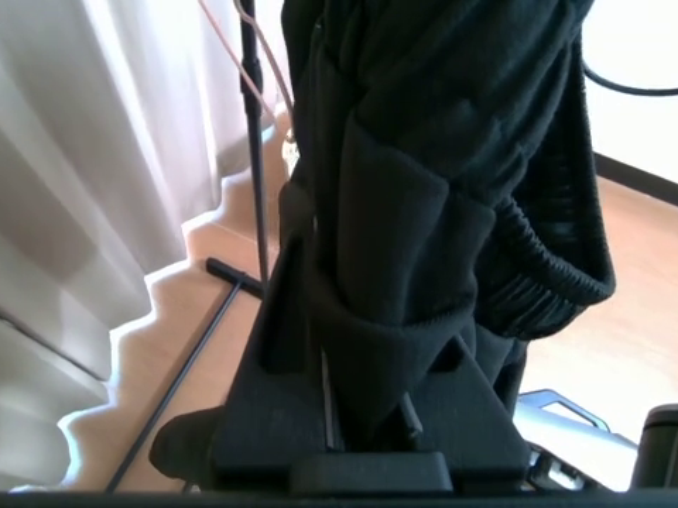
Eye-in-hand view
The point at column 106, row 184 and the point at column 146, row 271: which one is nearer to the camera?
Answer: Should be the point at column 106, row 184.
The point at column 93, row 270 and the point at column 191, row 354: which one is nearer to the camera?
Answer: Should be the point at column 93, row 270.
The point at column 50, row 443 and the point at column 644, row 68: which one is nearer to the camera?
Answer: Should be the point at column 50, row 443.
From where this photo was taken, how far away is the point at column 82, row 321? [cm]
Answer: Around 102.5 centimetres.
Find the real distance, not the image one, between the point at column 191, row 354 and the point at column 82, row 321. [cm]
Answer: ~31.0 centimetres
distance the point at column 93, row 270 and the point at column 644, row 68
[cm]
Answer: Just about 153.8 centimetres.
